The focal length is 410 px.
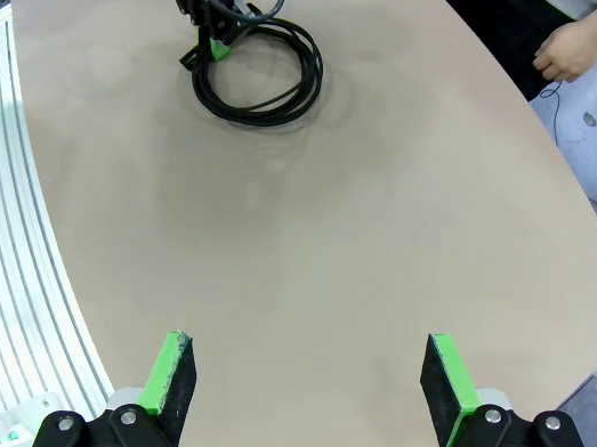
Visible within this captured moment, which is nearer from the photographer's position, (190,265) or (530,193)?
(190,265)

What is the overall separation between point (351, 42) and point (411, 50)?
0.080m

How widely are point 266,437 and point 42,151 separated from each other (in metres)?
0.410

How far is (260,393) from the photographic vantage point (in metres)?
0.371

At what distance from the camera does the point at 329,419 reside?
1.205 feet

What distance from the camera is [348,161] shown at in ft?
1.447

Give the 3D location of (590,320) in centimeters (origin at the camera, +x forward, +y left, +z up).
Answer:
(40.7, -35.8, -11.6)

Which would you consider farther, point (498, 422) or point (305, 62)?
point (305, 62)

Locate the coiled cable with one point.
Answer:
[261, 70]

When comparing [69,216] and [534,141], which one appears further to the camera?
[534,141]

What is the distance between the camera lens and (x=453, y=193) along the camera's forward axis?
1.439 feet

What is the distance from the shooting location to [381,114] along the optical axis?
46.0 centimetres

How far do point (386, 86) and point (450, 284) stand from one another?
0.243 meters

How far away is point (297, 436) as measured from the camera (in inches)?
14.22

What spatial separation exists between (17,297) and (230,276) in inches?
15.01

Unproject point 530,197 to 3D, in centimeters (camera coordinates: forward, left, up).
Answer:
(44.4, -27.9, 3.3)

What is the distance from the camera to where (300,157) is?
439 mm

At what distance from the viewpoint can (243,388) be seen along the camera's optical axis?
0.371 m
